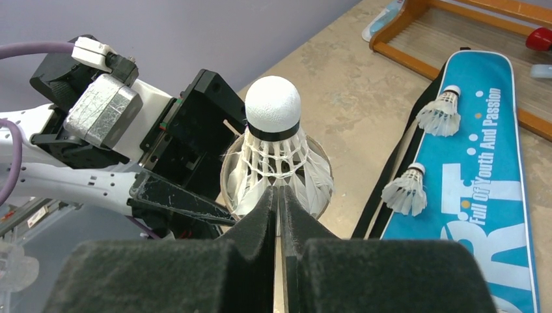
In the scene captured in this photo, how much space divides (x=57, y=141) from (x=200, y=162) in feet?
0.55

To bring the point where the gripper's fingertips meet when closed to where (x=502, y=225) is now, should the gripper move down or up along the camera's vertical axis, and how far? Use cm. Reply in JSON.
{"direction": "down", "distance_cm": 7.3}

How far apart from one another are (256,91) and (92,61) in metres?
0.12

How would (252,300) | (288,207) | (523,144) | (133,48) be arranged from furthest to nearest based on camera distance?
(133,48), (523,144), (288,207), (252,300)

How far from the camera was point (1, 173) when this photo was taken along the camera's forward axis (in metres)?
0.38

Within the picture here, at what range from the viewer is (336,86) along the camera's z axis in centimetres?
64.1

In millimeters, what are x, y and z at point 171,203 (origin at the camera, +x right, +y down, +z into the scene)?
(-87, 34, 224)

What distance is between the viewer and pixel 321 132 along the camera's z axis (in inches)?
23.32

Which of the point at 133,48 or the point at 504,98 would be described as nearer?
the point at 504,98

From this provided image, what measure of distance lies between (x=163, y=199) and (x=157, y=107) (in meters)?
0.07

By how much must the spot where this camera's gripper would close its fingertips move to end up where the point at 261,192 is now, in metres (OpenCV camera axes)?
(-0.009, 0.001, 0.001)

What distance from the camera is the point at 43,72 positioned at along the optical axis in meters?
0.23

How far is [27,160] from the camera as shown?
0.33 m

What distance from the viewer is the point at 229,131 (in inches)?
10.68

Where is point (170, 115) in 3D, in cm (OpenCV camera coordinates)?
(-8.8, -3.6, 22.4)

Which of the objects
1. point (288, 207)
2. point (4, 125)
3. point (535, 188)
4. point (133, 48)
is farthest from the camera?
point (133, 48)

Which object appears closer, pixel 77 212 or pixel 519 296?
pixel 519 296

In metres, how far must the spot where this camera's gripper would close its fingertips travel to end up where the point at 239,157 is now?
0.03

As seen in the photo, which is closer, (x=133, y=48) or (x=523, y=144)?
(x=523, y=144)

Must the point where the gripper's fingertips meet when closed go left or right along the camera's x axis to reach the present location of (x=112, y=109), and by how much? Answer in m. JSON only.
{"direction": "left", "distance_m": 0.102}

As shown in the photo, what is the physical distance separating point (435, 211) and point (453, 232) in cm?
3.8

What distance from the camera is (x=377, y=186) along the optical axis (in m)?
0.49

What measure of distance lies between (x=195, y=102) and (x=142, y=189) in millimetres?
79

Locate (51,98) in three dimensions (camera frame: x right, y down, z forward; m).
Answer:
(-0.192, -0.052, 0.234)

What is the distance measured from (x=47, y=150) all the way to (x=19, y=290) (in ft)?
1.90

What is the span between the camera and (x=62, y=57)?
232 mm

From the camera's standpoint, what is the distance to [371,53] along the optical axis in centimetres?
65.4
